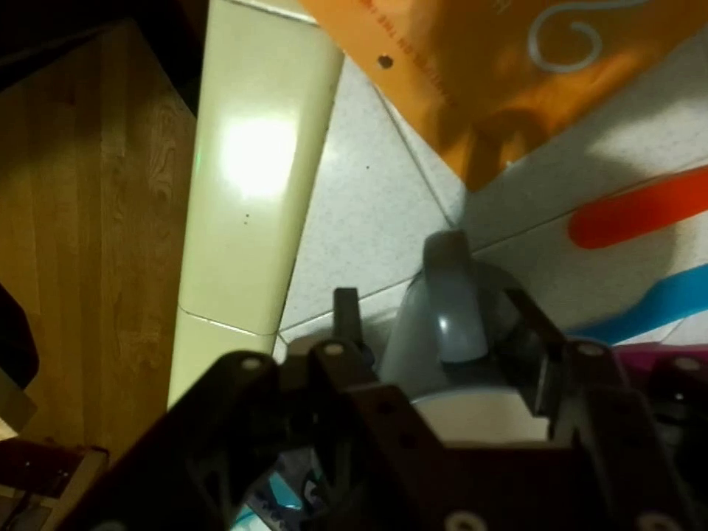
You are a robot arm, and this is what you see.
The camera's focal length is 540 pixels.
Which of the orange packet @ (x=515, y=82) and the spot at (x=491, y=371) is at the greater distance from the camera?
the orange packet @ (x=515, y=82)
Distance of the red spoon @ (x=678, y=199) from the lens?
23 centimeters
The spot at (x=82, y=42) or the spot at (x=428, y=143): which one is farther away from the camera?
the spot at (x=82, y=42)
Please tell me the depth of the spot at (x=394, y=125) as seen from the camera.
22 centimeters
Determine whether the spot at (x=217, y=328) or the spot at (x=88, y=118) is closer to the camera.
the spot at (x=217, y=328)
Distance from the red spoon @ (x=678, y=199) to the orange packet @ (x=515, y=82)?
9 centimeters
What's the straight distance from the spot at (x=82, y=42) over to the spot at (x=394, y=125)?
113 centimeters
